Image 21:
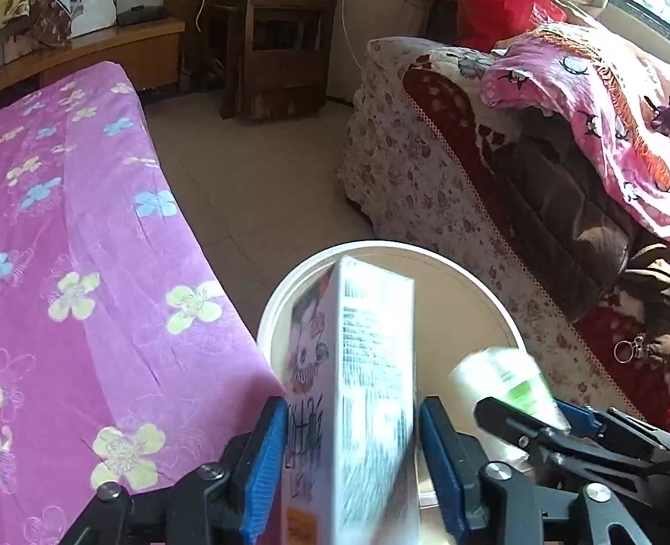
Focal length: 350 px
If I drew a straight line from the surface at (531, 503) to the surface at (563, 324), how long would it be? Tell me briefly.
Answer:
~20.8 inches
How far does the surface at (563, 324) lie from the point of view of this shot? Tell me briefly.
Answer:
Estimated at 18.6 inches.
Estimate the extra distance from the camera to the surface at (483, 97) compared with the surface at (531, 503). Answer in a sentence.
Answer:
The surface at (483, 97) is farther by 16.0 inches.
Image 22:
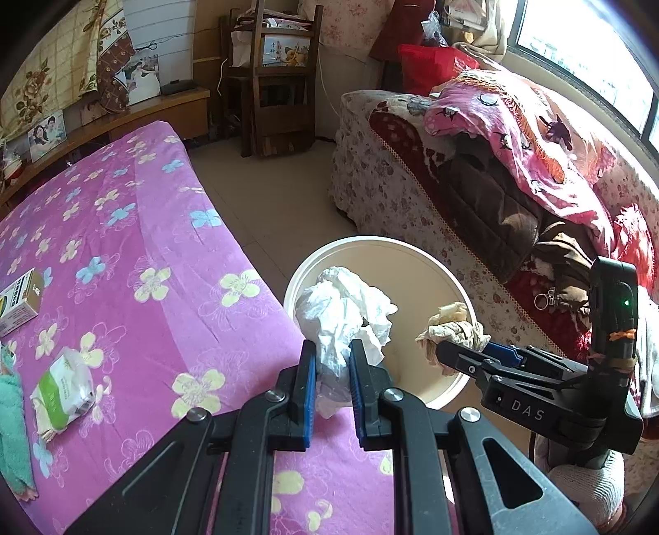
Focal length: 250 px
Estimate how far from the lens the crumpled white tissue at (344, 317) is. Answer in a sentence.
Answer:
The crumpled white tissue at (344, 317) sits about 4.5 inches away.
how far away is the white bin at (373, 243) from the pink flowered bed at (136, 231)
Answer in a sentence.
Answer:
They're about 12.7 inches apart.
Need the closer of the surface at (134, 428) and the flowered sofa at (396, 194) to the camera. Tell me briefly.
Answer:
Closer: the surface at (134, 428)
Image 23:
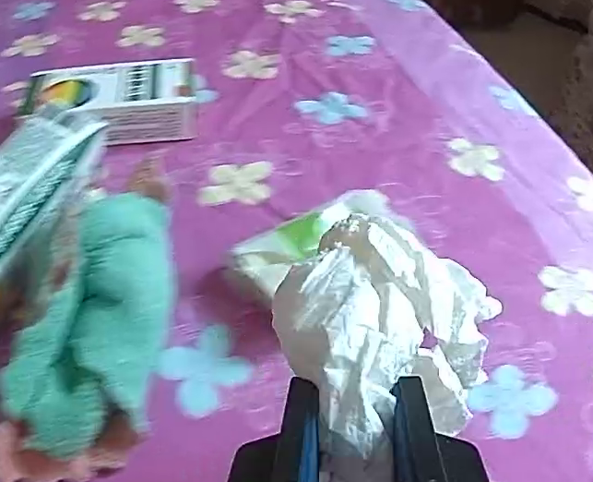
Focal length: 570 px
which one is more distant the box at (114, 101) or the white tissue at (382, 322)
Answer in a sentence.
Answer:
That would be the box.
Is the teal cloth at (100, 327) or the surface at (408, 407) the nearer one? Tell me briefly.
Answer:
the surface at (408, 407)
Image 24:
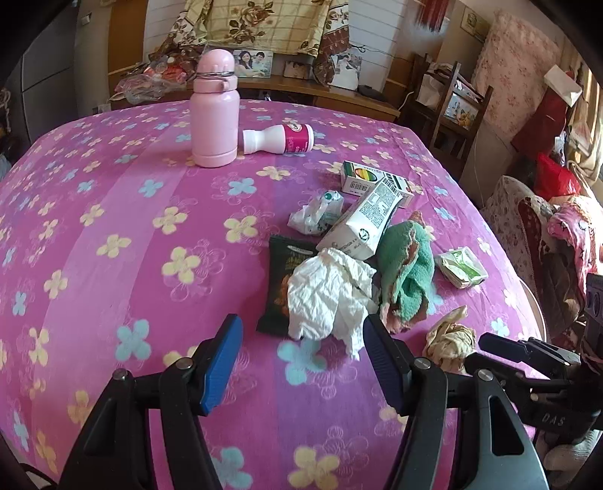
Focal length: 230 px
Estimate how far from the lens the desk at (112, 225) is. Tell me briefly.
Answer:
Somewhere near 7.9 inches.
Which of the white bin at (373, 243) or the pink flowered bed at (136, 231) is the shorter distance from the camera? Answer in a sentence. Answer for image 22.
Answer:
The pink flowered bed is in front.
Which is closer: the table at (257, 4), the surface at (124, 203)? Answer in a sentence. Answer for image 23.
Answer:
The surface at (124, 203) is nearer.
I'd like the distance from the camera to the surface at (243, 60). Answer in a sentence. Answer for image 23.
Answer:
That's 15.4 inches.
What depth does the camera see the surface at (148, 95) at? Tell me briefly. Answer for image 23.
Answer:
About 12.1 inches from the camera.
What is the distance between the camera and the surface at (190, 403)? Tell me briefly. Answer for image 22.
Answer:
Looks like 5.3 inches.
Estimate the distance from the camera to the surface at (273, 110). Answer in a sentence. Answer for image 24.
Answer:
I'd estimate 20.2 inches.
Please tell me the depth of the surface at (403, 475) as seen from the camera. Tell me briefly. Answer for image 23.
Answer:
Around 3.4 inches.
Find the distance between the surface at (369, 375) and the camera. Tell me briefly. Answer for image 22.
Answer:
About 3.5 inches from the camera.
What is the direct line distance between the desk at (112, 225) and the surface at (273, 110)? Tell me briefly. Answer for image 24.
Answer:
~19.4 inches
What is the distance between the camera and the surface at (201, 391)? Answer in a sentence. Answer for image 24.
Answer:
The depth is 2.5 inches.
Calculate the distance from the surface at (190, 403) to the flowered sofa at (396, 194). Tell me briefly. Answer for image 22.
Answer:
Estimated: 26.6 inches.
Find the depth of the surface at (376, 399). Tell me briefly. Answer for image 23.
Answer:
Maybe 4.1 inches.
